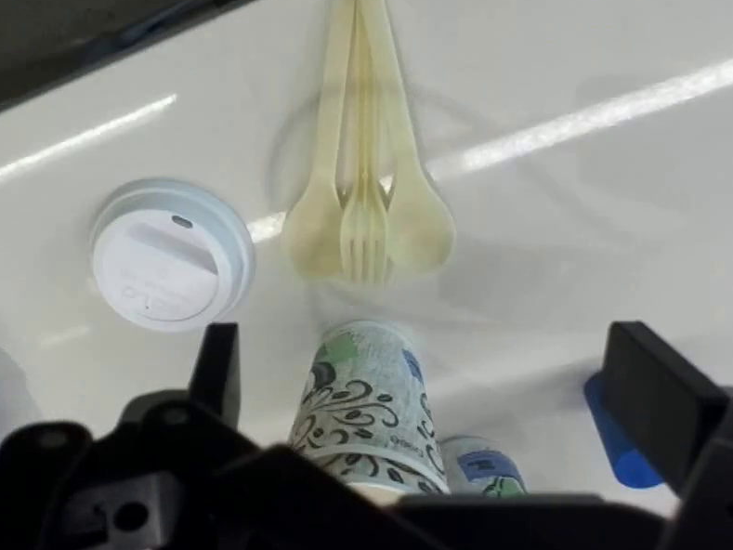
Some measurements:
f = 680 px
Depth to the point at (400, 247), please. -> 36.6 cm
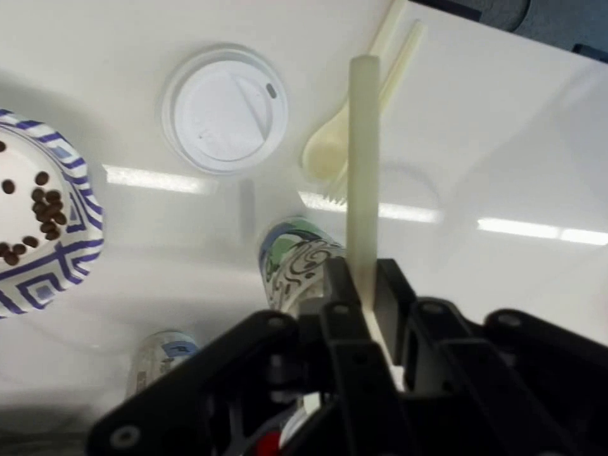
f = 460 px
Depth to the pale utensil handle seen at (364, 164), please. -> 16.1 cm
